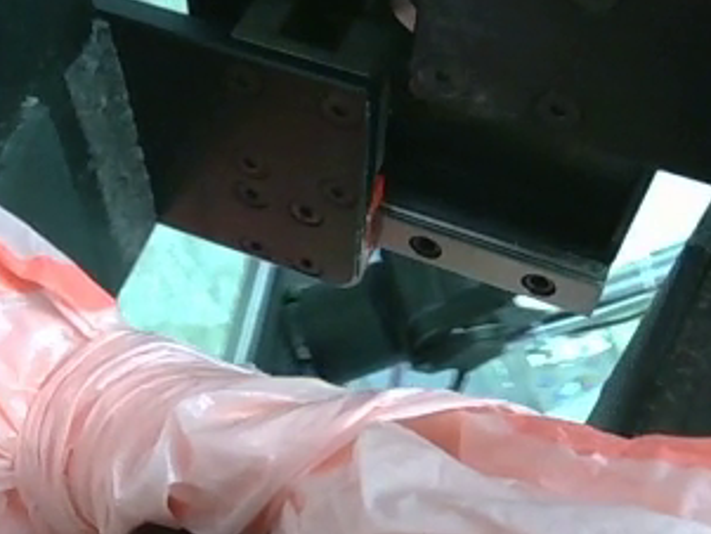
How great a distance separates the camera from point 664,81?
0.349ft

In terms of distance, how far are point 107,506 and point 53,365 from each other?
0.021 metres

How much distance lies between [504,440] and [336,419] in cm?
1.6

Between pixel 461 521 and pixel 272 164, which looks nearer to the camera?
pixel 461 521

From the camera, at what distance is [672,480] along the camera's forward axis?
82mm

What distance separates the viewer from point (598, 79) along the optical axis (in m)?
0.109

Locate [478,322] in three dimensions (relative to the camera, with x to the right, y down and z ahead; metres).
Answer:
(0.063, 0.029, 0.478)

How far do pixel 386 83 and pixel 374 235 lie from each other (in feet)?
0.103

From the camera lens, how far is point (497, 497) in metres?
0.082

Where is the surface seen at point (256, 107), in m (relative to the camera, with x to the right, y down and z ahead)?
(-0.015, -0.023, 0.137)

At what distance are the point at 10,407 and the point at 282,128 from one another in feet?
0.187

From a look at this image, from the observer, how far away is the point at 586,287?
150 mm

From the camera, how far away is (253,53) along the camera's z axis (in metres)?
0.130

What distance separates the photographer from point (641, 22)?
10.2 centimetres

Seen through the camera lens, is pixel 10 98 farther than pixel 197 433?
Yes

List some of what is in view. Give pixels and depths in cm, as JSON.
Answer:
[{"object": "knot", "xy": [124, 445], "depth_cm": 9.8}]

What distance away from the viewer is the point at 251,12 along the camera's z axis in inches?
5.32

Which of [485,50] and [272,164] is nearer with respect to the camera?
[485,50]
